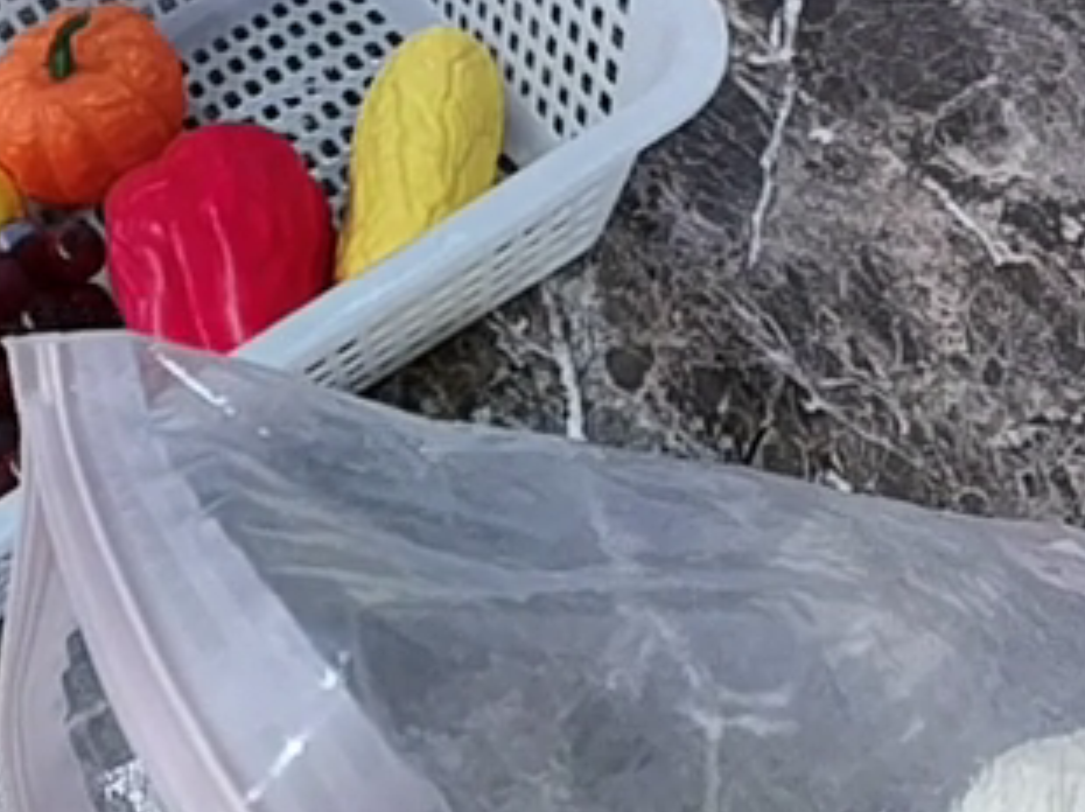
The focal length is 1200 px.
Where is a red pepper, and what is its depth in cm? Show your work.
Location: (222, 239)
Endpoints: (116, 302), (310, 176)
Apparent span = sqrt((310 - 116)^2 + (302 - 176)^2) = 231 px
Actual span: about 7.1 cm
Distance = focal length * actual span / apparent span = 1200 * 7.1 / 231 = 36.9 cm
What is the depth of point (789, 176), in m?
0.399
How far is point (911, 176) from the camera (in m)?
0.388
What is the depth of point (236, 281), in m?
0.349
